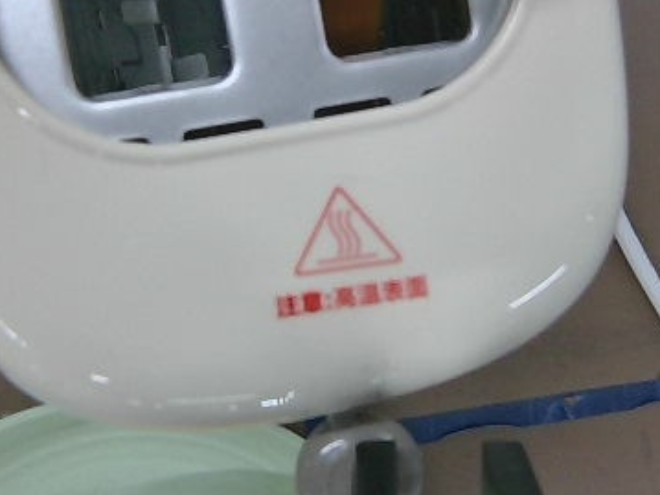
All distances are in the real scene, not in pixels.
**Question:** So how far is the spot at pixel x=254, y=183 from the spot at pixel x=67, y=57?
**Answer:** 3.7 cm

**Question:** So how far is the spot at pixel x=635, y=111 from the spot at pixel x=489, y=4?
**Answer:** 18.2 cm

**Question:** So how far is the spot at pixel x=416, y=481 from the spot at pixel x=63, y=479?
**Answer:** 16.3 cm

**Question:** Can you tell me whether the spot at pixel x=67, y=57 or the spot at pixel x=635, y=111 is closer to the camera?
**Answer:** The spot at pixel x=67, y=57

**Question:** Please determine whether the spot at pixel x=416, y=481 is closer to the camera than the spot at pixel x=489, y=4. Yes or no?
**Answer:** No

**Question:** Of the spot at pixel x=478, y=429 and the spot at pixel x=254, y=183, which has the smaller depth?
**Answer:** The spot at pixel x=254, y=183

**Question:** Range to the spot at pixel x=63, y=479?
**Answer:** 28.8 cm

